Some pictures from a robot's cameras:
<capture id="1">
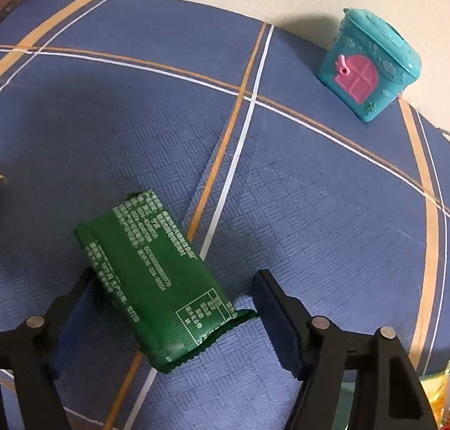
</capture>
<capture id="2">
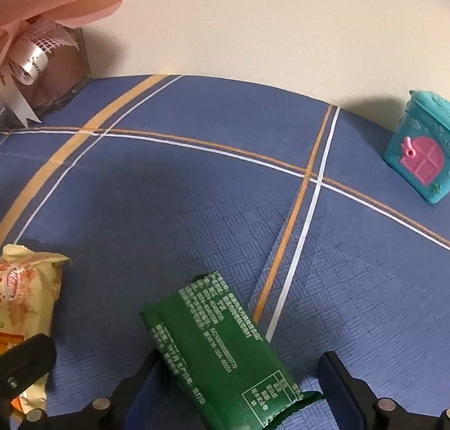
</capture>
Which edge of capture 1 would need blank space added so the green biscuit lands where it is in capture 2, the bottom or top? top
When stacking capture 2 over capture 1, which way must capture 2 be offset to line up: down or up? up
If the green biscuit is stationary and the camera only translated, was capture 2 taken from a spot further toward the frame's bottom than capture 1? no
